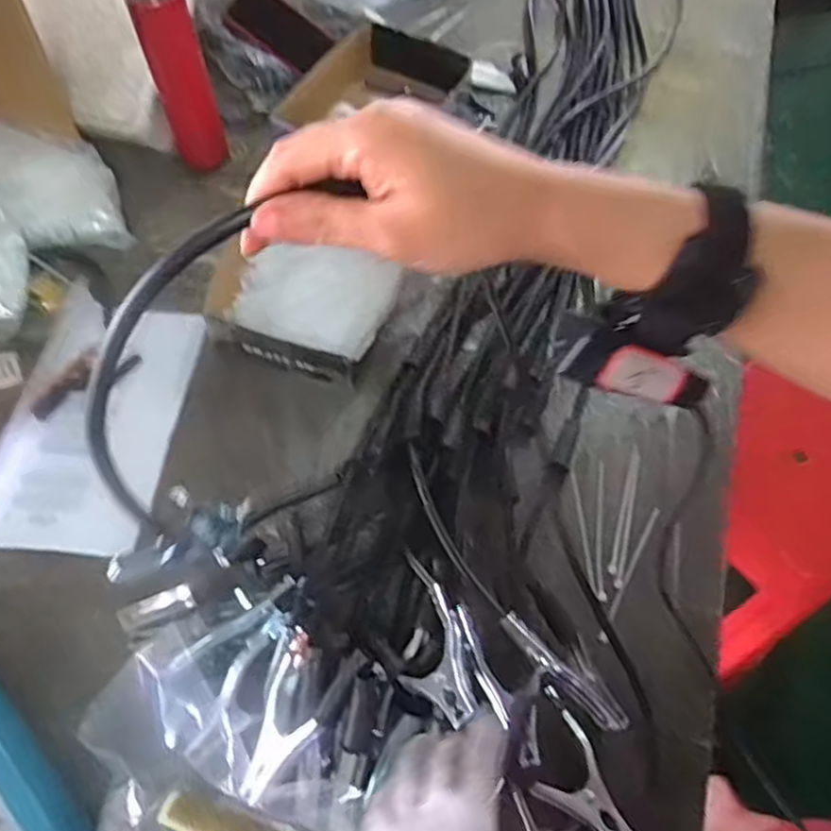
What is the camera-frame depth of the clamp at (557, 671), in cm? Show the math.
Edge pixels: (505, 614), (625, 730)
Real size parallel to the image plane ~ 14.0 cm
Size in the image = sqrt((625 - 505)**2 + (730 - 614)**2) = 167 px
Focal length ~ 720 px
Depth = focal length * real size / size in the image = 720 * 14.0 / 167 = 60.4 cm
